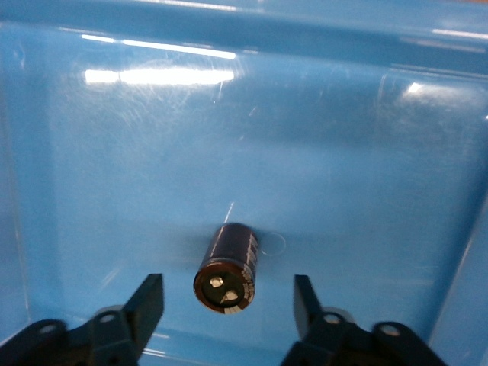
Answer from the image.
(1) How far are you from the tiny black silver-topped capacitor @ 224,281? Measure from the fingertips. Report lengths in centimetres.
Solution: 2.5 centimetres
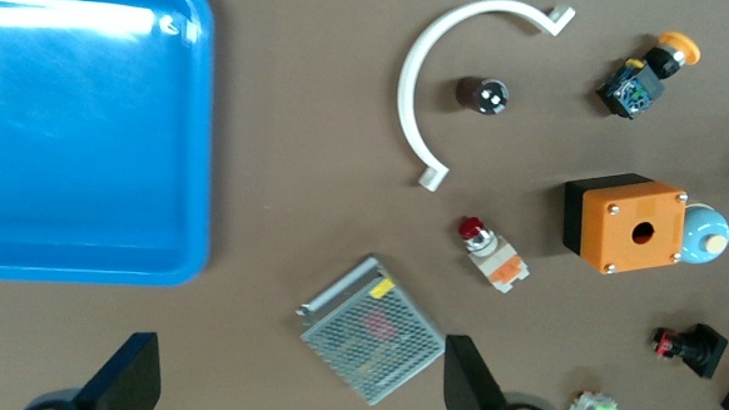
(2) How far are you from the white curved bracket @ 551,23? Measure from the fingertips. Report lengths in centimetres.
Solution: 37.3 centimetres
